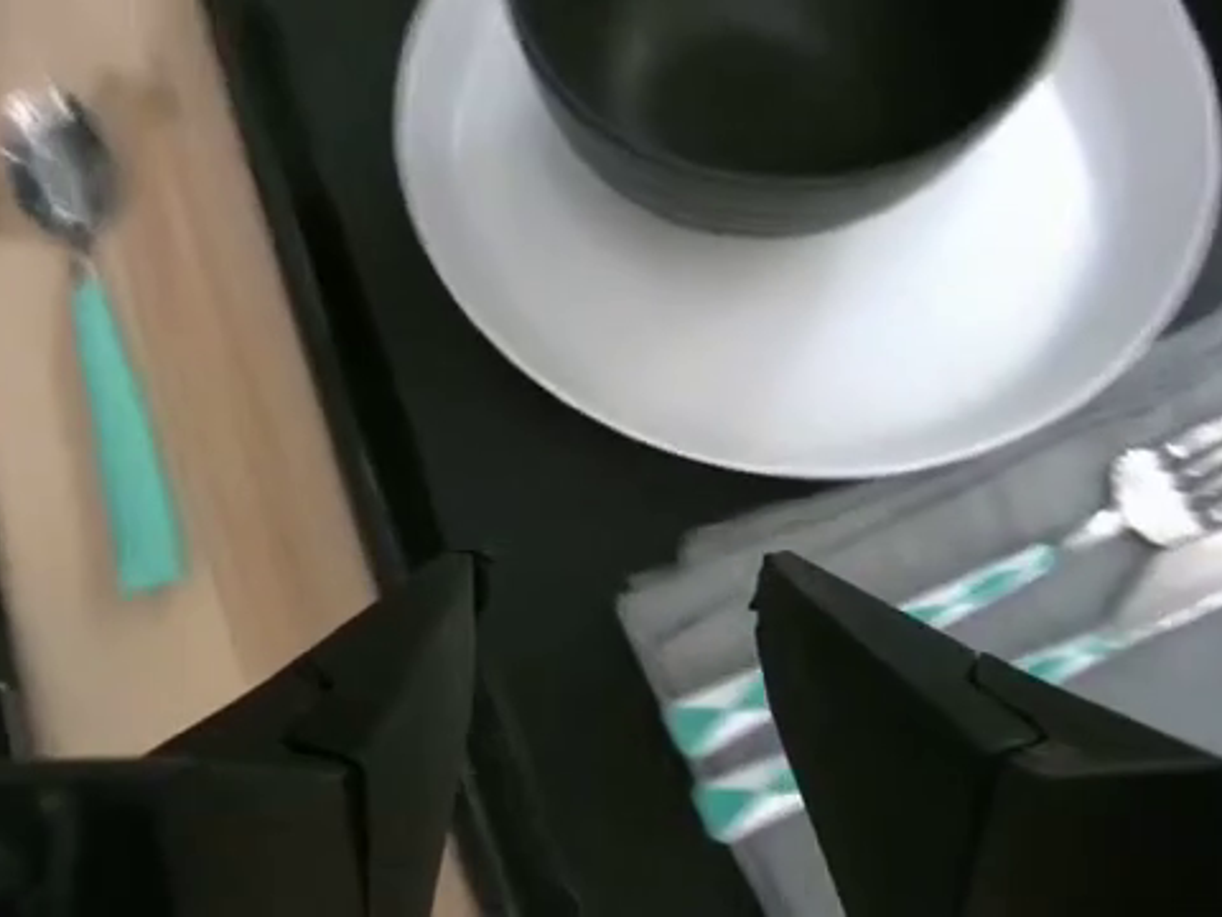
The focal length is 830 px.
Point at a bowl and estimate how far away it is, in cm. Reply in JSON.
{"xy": [759, 113], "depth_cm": 27.9}
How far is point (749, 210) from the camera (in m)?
0.213
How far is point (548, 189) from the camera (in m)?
0.291
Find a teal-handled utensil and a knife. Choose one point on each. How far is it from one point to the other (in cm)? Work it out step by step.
Teal-handled utensil: pixel (54, 151), depth ≈ 31.3 cm
Knife: pixel (1213, 571), depth ≈ 23.2 cm
Gap across the image ≈ 40.5 cm
Depth gap = 31.3 − 23.2 = 8.1 cm
Distance = √(gap across the image² + depth gap²) = √(40.5² + 8.1²) = 41.3 cm
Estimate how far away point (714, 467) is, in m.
0.262
